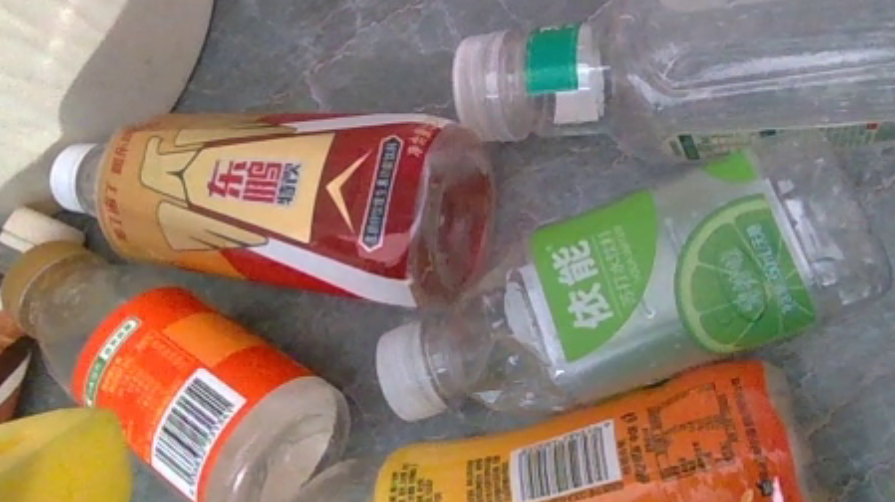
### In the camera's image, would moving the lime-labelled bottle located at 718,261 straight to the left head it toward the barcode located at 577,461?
Yes.

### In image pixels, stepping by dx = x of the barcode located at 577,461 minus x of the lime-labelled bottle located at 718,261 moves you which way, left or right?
Left.

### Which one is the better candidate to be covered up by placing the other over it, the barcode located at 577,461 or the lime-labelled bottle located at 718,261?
The barcode.

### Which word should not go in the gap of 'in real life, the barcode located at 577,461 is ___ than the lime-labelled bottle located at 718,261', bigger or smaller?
Bigger.

